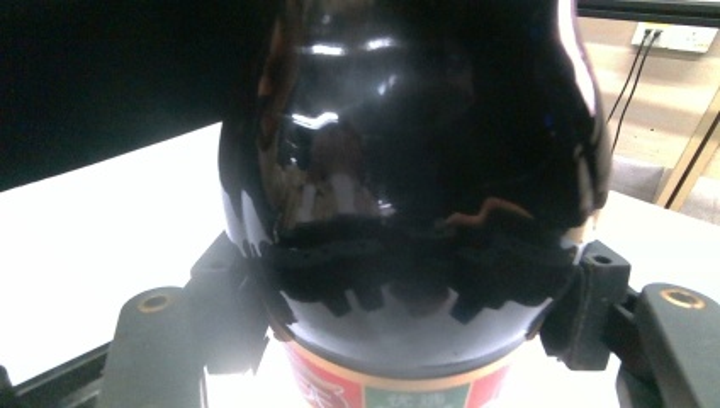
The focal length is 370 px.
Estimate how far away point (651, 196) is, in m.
1.279
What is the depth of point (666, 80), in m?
1.050
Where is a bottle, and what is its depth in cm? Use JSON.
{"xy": [416, 152], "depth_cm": 5.3}
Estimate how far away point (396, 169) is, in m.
0.054
